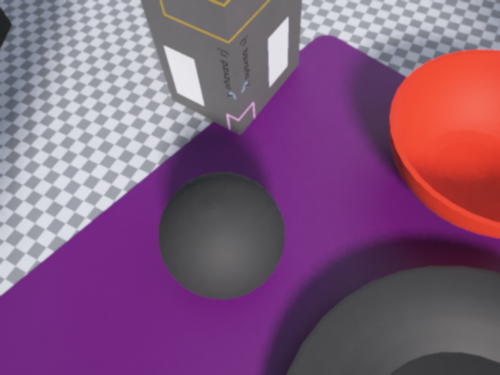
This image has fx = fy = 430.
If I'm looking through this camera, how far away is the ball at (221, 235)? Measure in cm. 20 centimeters.
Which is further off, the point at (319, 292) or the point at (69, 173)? The point at (69, 173).
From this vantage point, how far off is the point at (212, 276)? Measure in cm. 20 centimeters.
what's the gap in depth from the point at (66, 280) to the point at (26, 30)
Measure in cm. 12 centimeters.
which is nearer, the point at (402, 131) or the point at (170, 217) The point at (170, 217).
